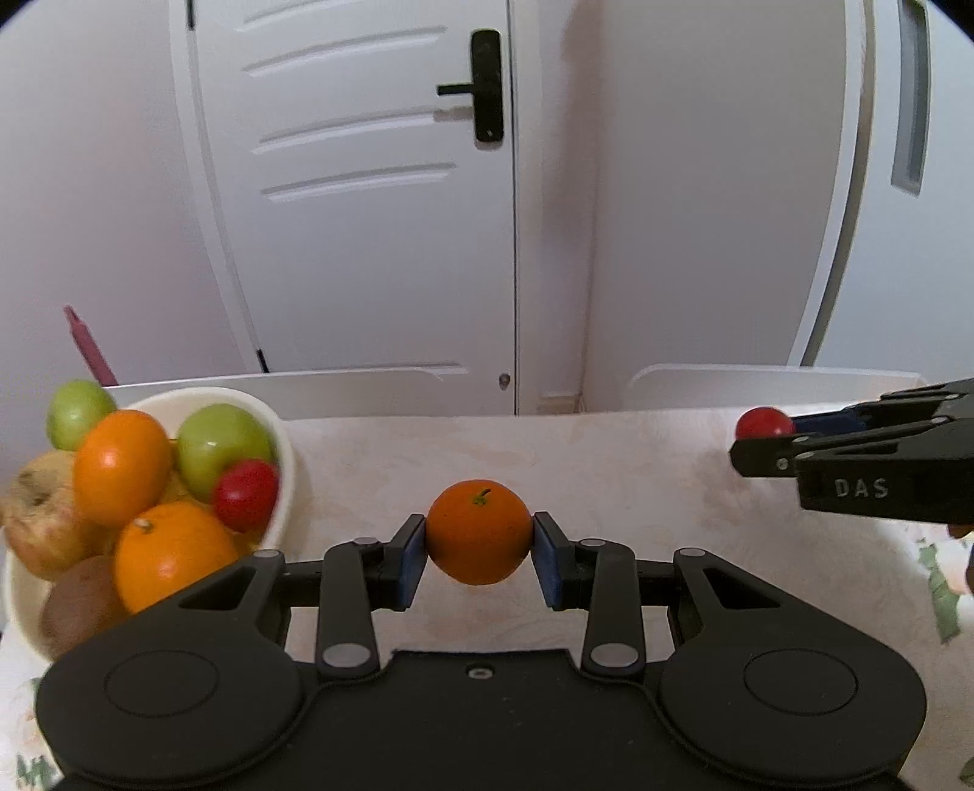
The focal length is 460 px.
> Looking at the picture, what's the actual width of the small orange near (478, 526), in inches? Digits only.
1.3
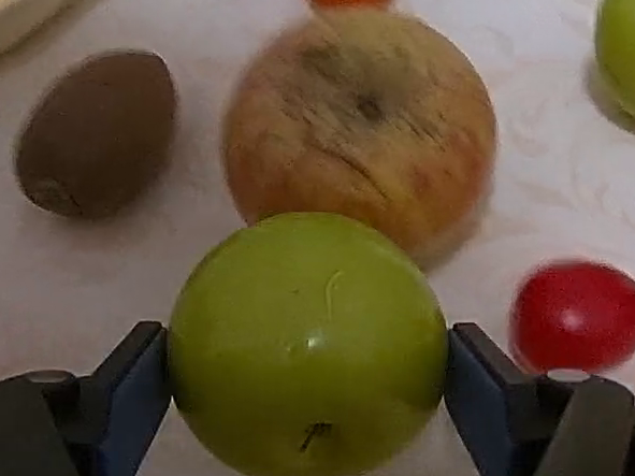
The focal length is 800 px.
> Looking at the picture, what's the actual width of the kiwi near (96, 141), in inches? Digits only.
2.5
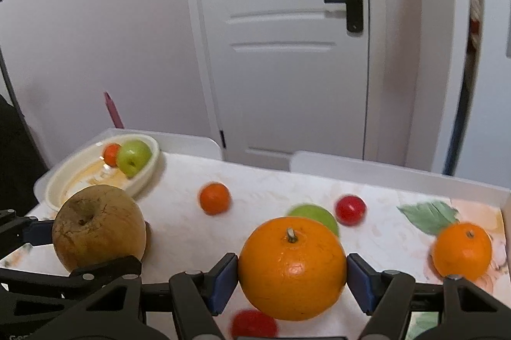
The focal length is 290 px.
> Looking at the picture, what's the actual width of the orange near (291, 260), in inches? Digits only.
1.9
